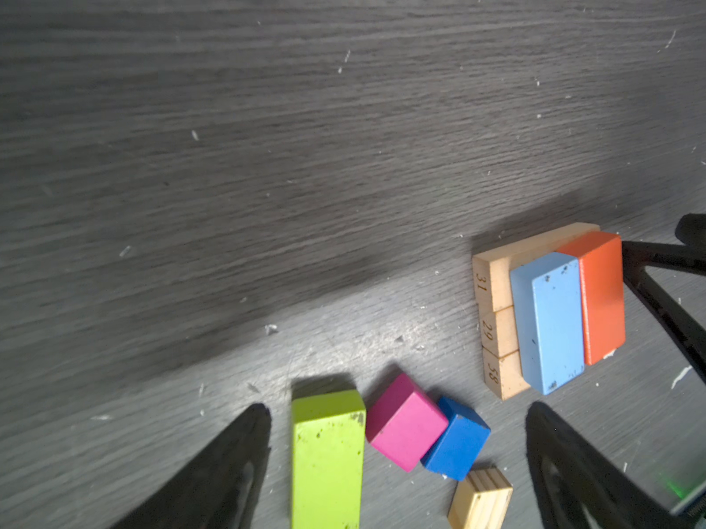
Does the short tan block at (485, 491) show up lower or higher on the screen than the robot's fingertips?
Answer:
In the picture, the short tan block at (485, 491) appears lower than the robot's fingertips.
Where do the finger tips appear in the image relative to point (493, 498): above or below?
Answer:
The finger tips appear above point (493, 498) in the image.
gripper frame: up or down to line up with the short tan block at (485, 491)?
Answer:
Move the gripper down.
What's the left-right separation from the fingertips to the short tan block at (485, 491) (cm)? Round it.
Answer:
For the short tan block at (485, 491): 5cm right.
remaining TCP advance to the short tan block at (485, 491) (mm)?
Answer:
The short tan block at (485, 491): 30mm.
